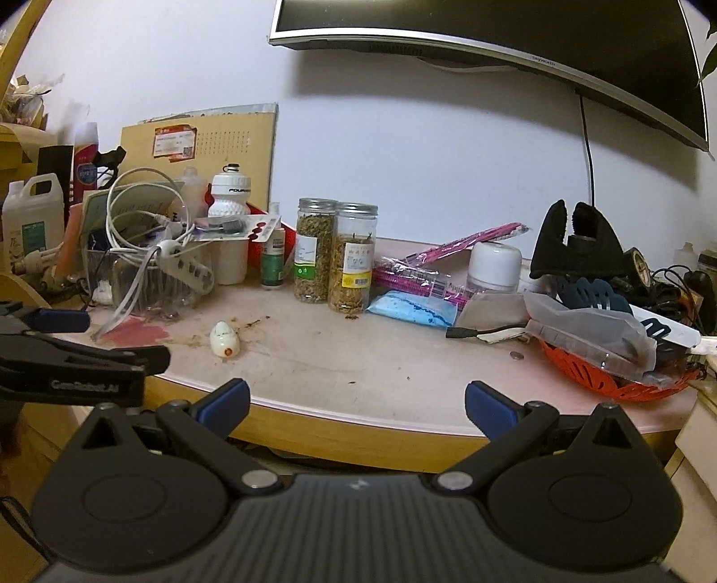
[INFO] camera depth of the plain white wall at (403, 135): 54.7 cm.
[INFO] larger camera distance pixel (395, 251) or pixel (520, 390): Pixel (395, 251).
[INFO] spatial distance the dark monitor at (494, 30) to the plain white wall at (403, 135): 26.5 cm.
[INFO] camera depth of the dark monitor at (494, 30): 37.5 cm.
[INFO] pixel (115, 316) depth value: 30.2 cm.
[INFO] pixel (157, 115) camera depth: 58.2 cm.
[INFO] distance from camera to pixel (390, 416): 25.4 cm.
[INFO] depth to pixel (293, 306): 45.8 cm.
